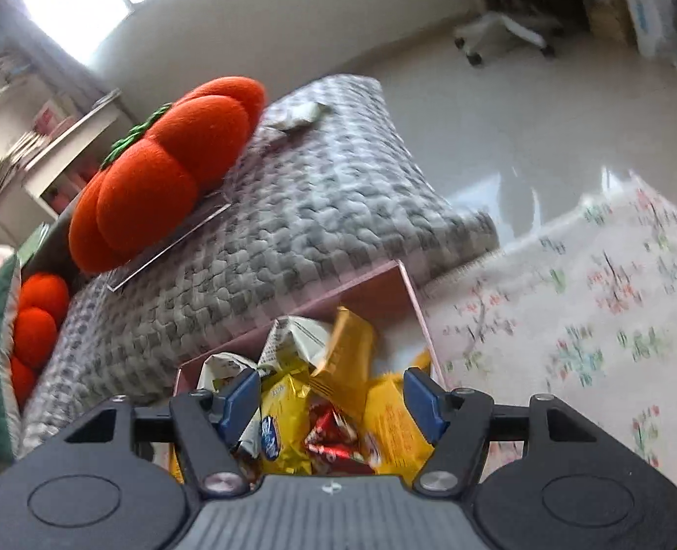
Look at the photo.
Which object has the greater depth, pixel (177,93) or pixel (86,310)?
Pixel (177,93)
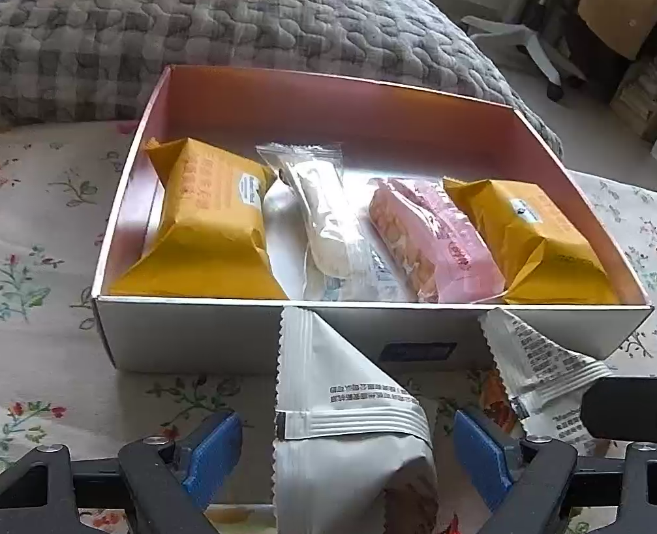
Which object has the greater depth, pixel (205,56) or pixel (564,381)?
Pixel (205,56)
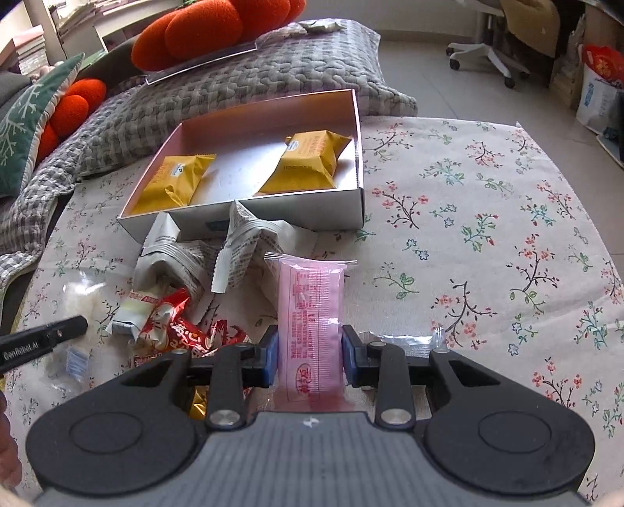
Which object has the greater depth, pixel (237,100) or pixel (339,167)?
Pixel (237,100)
